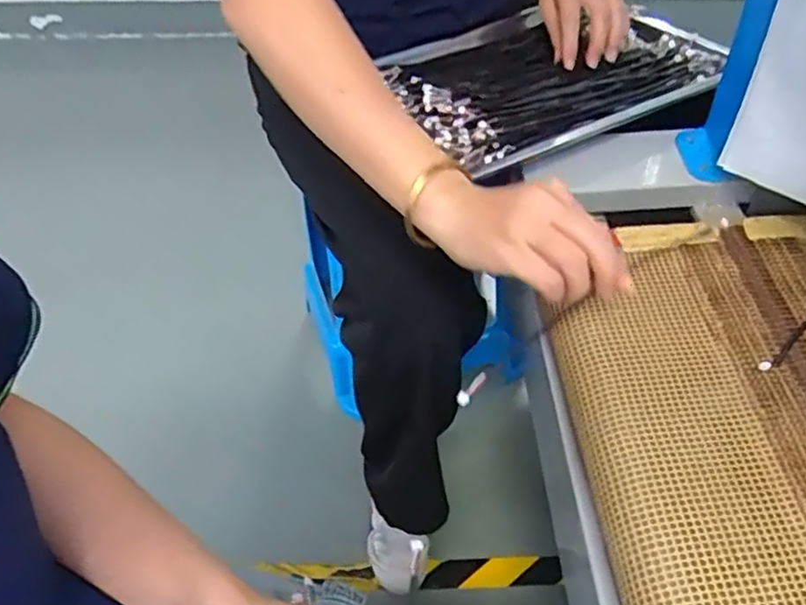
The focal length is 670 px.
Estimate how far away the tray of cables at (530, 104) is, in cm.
70.3
